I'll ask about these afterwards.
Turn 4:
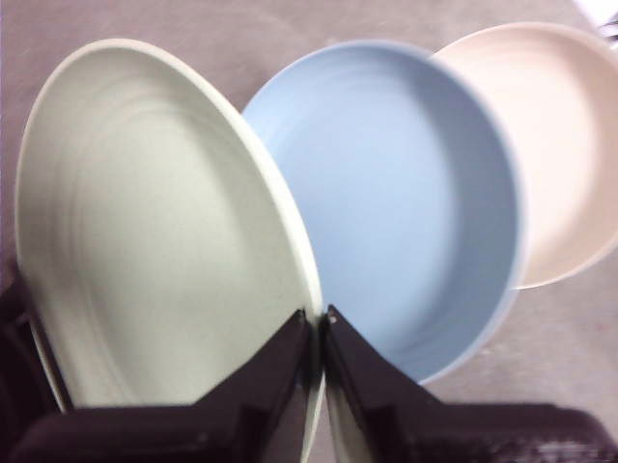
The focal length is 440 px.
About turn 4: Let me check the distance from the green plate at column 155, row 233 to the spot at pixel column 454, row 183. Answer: ~14.8 cm.
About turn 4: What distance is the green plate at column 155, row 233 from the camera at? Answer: ~17.8 cm.
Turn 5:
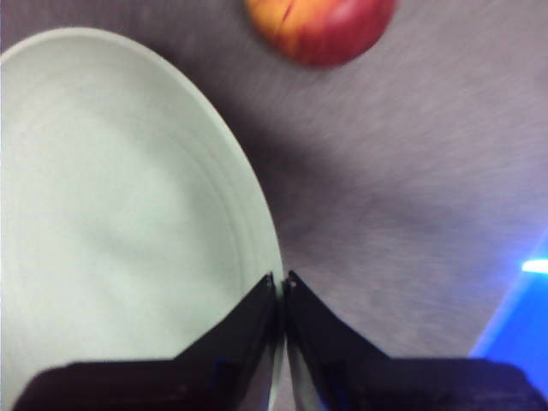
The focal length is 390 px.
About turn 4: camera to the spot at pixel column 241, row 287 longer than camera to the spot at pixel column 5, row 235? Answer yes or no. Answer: No.
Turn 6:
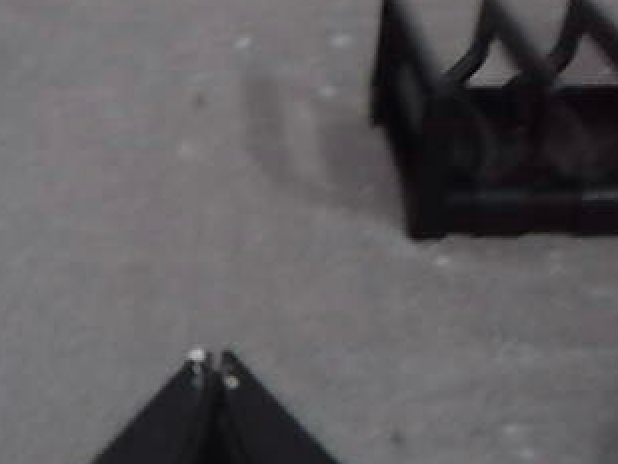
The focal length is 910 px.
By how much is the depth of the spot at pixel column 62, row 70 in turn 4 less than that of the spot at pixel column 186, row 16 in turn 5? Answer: 6.1 cm.
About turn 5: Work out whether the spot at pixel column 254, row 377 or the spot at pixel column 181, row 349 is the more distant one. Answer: The spot at pixel column 181, row 349.
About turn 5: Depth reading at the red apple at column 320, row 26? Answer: ~16.7 cm.
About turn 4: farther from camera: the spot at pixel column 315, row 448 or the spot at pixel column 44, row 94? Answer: The spot at pixel column 315, row 448.
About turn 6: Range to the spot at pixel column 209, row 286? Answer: ~39.1 cm.
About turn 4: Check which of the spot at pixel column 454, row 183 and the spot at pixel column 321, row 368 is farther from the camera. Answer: The spot at pixel column 454, row 183.
